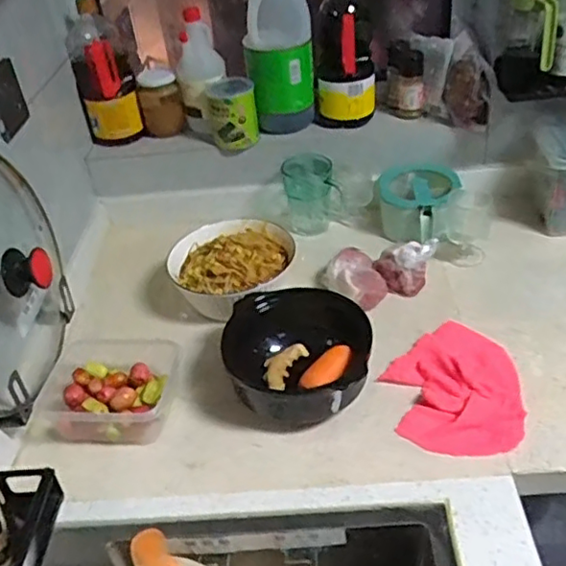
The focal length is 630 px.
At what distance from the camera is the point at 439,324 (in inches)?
34.86

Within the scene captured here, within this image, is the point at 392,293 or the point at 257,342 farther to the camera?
the point at 392,293

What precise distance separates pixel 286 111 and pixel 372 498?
64.1 cm

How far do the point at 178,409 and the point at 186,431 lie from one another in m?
0.032

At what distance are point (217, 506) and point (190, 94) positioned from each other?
0.682m

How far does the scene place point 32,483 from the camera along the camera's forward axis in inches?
26.04

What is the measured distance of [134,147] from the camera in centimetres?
110.5

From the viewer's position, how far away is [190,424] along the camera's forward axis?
31.17 inches

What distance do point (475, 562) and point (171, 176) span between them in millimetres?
774

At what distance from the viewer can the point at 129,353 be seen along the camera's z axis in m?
0.862

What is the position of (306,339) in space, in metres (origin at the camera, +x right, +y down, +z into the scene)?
(0.031, 0.075, 0.843)

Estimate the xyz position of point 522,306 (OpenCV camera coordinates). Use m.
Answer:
(0.341, 0.033, 0.896)

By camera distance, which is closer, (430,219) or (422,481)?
(422,481)

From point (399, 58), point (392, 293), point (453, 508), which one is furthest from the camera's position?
point (399, 58)

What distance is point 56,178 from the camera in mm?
1042

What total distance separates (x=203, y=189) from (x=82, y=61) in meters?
0.289

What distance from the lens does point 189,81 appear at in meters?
1.060

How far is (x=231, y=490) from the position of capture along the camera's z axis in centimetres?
72.9

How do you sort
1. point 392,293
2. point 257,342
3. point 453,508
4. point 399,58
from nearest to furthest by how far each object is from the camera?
point 453,508 < point 257,342 < point 392,293 < point 399,58

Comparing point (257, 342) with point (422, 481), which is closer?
point (422, 481)

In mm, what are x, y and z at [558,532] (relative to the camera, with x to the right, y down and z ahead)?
(510, 462, 1176)

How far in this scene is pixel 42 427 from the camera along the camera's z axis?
795 mm

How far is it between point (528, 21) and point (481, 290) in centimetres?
38.5
